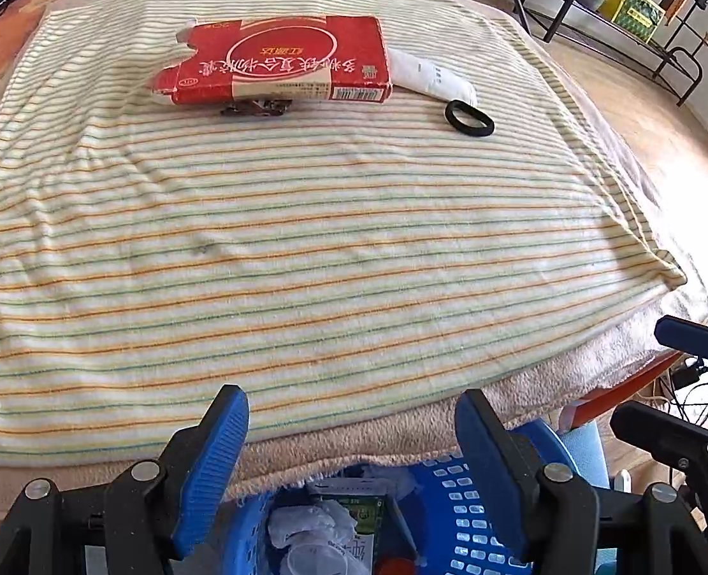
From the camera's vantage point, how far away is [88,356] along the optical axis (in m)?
0.143

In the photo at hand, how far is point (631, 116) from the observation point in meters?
1.285

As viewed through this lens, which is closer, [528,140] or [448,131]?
[448,131]

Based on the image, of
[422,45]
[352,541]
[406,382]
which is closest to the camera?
[406,382]

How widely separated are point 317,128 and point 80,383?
0.196 metres

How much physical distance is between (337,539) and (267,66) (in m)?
0.397

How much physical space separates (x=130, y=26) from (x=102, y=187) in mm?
201

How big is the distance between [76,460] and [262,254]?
13.0 cm

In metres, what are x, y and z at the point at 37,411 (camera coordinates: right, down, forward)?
(-0.136, 0.053, 0.123)

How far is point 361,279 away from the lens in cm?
19.4

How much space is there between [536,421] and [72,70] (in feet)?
1.447

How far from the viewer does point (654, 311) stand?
258 millimetres

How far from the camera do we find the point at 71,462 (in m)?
0.120

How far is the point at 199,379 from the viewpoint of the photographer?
0.502ft

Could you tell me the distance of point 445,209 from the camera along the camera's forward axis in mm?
227

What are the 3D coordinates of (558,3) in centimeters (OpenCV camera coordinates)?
(111.7, -155.1, 150.5)

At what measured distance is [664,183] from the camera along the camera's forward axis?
107.5cm

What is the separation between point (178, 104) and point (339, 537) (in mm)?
389

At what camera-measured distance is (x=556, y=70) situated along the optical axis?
1.429 feet

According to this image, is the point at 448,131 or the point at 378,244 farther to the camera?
the point at 448,131

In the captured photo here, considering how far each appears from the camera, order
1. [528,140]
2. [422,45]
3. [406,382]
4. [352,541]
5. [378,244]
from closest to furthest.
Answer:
[406,382] < [378,244] < [528,140] < [422,45] < [352,541]

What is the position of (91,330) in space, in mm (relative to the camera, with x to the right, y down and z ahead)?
(-118, 19, 148)

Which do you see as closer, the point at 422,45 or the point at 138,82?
the point at 138,82
